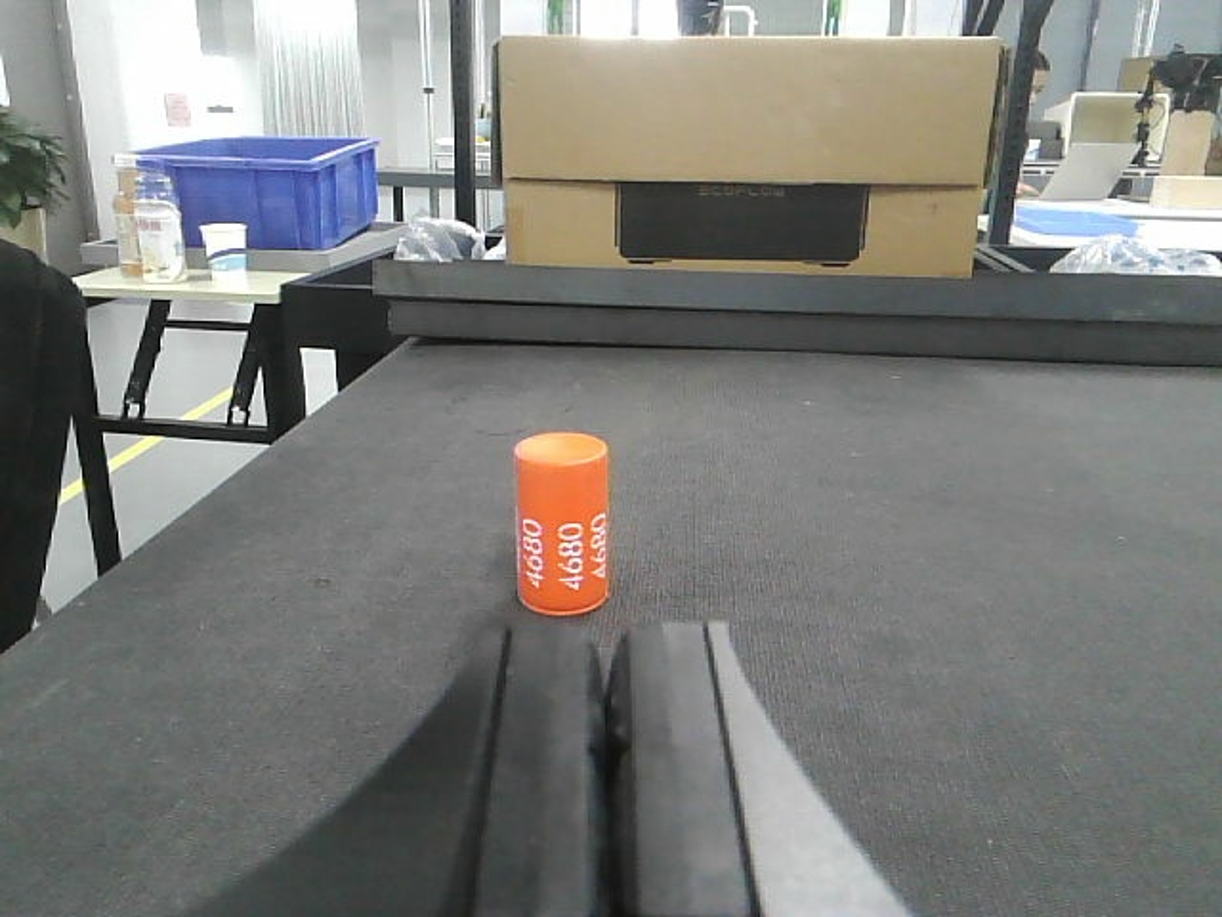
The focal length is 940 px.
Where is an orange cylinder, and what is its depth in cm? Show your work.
Pixel: (562, 526)
Opposite edges: (560, 432), (566, 615)
Apparent size = √((566 - 560)² + (615 - 432)²) = 183 px
Real size ≈ 8.9 cm
Distance = focal length × real size / apparent size = 940 × 8.9 / 183 = 45.7 cm
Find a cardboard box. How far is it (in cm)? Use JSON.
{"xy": [743, 153], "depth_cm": 90.7}
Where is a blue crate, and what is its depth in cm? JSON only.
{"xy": [268, 188], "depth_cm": 157.8}
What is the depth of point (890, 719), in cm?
38.4
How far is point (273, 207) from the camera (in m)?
1.588
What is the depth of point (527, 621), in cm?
46.9
